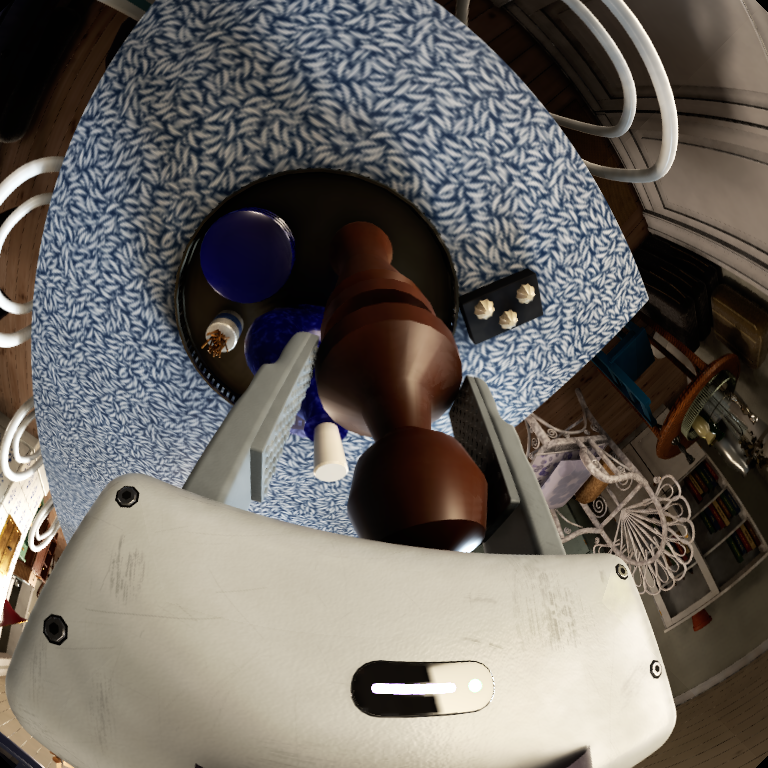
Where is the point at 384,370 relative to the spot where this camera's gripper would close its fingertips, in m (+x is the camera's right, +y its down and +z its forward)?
(-0.002, 0.002, -0.030)

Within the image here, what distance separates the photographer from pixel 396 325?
11.7 centimetres

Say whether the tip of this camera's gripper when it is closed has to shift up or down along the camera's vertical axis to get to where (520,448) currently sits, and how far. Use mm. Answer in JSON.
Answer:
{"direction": "down", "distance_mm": 29}

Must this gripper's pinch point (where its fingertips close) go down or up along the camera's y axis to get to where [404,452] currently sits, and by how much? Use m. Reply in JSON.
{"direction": "down", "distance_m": 0.024}

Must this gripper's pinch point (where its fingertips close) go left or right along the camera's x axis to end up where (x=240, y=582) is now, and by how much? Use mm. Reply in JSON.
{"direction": "left", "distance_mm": 21}

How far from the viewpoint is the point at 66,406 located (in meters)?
0.420

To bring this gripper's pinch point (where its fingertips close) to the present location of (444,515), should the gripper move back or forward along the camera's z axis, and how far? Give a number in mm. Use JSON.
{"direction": "back", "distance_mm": 77}

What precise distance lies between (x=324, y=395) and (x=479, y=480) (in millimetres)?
74

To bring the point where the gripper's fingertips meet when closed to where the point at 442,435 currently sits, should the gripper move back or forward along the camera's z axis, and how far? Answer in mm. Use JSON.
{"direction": "back", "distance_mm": 57}

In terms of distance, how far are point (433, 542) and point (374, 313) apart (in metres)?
0.084

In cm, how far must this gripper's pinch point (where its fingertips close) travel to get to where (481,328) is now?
31.5

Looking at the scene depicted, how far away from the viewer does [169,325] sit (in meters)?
0.377

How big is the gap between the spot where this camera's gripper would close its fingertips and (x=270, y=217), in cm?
24.3

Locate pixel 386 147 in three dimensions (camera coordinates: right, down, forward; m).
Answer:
(0.003, -0.261, 0.290)

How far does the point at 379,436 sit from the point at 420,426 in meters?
0.014

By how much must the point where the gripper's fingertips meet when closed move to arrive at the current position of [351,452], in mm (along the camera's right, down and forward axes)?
(-61, 132, 430)

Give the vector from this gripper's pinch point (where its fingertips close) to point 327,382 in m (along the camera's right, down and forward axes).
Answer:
(-0.024, 0.006, -0.020)

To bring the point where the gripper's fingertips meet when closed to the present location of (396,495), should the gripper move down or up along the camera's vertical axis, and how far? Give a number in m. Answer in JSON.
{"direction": "down", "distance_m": 0.033}

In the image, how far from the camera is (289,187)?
0.986 ft

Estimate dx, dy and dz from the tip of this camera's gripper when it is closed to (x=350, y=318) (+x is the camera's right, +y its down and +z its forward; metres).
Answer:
(-0.015, -0.019, -0.022)
